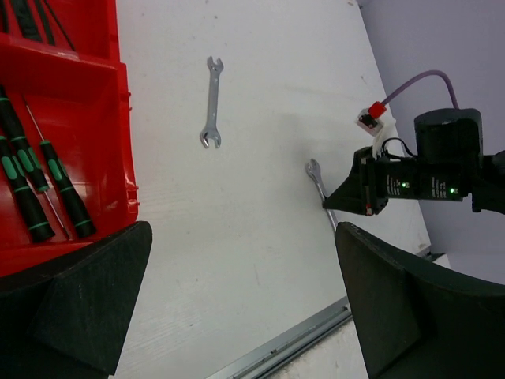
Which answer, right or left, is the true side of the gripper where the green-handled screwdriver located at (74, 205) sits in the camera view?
left

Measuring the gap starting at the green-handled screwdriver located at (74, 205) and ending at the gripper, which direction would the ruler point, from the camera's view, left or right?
right

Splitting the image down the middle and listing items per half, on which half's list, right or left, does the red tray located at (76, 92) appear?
left

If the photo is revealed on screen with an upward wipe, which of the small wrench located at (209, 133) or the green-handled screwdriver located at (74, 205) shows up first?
the green-handled screwdriver

